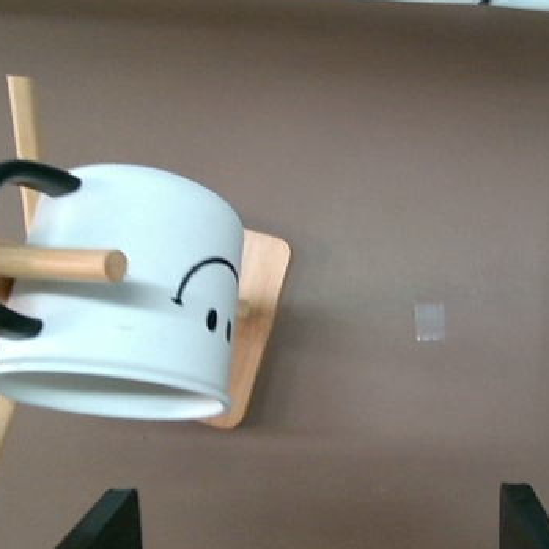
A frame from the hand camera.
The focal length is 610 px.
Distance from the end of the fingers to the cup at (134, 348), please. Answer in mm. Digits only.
90
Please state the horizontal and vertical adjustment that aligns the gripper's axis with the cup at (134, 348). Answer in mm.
69 left and 31 up
